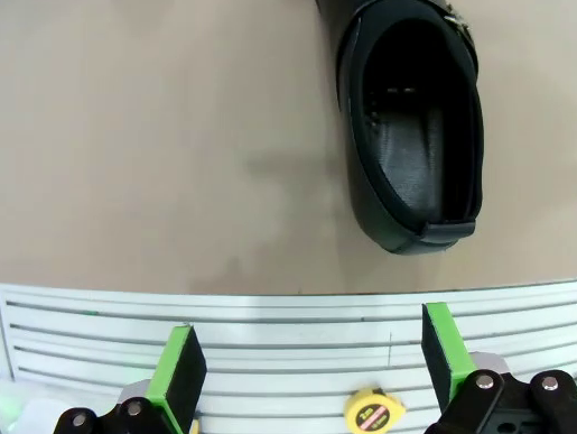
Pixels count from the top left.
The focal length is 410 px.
<question>From where the camera stands, is the spot at (506, 140) or the loose shoe seen at (409, 101) closer?</question>
<answer>the loose shoe seen at (409, 101)</answer>
<question>Looking at this photo, what's the depth of the spot at (263, 316)?</question>
<answer>42.5 centimeters</answer>
<question>From the camera's point of view, is the spot at (61, 33) more than 40 centimeters away? (Y/N)</question>
<answer>N</answer>
<question>So how much further back is the spot at (64, 325) than the spot at (20, 237), then?</question>
<answer>15.3 centimeters</answer>
<question>What's the distance from my viewpoint to the spot at (26, 222)?</question>
<answer>26.8 centimeters</answer>
<question>Distance of the spot at (123, 46) from the lens?</question>
<answer>25.7 centimeters</answer>
<question>In three-dimensional space, how far apart are the loose shoe seen at (409, 101) and the spot at (20, 237)?</question>
<answer>29.0 centimeters</answer>
